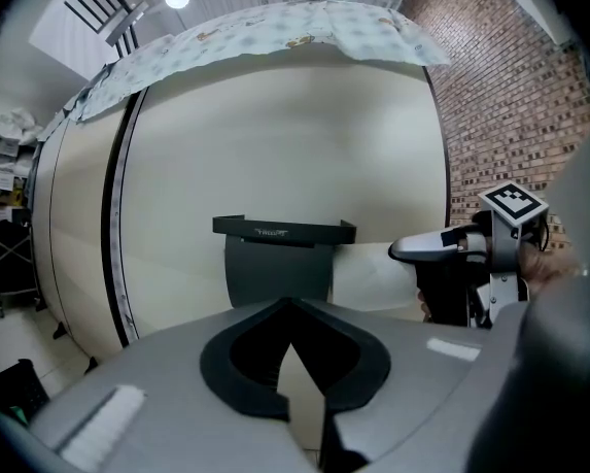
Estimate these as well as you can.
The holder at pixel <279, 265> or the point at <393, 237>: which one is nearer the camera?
the holder at pixel <279, 265>
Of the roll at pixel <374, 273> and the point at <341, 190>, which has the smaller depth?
the roll at pixel <374, 273>
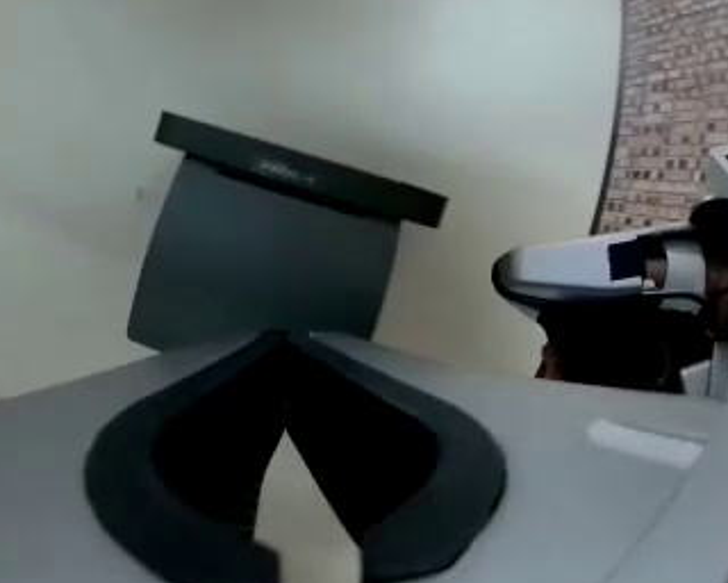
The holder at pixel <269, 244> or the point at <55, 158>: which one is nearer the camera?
the holder at pixel <269, 244>
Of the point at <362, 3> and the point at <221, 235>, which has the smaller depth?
the point at <221, 235>
